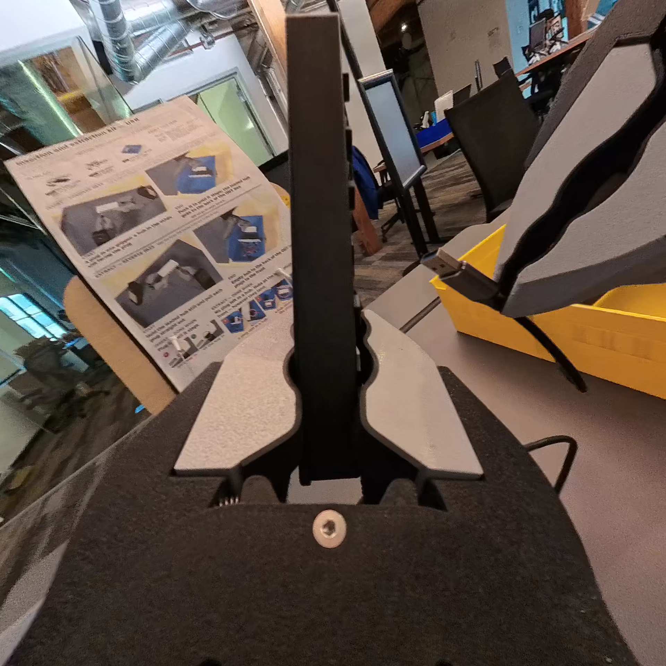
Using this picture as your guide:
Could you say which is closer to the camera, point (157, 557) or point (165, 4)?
point (157, 557)

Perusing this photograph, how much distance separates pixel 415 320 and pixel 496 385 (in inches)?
8.59

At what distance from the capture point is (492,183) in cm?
114.6

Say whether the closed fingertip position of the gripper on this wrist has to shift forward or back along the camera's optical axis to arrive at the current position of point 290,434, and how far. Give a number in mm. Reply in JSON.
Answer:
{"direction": "back", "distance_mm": 74}

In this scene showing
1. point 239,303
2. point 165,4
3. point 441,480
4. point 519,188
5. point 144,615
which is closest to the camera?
point 144,615

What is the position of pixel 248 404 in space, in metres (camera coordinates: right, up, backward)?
(-0.024, -0.020, -0.078)

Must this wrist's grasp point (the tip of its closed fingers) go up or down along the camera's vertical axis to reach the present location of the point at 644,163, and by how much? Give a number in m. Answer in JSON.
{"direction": "up", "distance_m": 0.043}

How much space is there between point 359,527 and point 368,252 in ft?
10.876

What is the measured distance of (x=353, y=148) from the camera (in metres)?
2.996

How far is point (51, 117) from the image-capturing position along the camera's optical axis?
305.0cm

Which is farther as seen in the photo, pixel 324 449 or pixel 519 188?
pixel 519 188

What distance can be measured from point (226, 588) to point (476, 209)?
135.56 inches

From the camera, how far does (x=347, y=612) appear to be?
0.133 feet

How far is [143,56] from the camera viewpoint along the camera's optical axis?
2.497 metres

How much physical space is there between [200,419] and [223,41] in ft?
15.446

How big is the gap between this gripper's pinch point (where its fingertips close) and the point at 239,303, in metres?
0.299

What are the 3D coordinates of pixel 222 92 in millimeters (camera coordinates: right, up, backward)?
(-1456, 3165, -3671)

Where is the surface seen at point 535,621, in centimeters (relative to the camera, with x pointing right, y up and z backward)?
(2.9, -4.1, -4.0)

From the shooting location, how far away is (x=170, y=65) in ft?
9.811

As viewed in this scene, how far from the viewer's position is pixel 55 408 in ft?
12.567

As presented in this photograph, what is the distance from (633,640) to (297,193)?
315mm

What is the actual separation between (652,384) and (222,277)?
493mm

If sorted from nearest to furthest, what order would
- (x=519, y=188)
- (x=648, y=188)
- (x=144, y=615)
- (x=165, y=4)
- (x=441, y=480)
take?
(x=144, y=615) < (x=441, y=480) < (x=648, y=188) < (x=519, y=188) < (x=165, y=4)

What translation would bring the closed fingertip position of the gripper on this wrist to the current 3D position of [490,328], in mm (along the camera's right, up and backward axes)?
(220, -2, -244)

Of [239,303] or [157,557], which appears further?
[239,303]

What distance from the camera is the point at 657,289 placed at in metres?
0.351

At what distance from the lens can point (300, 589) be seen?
0.139 feet
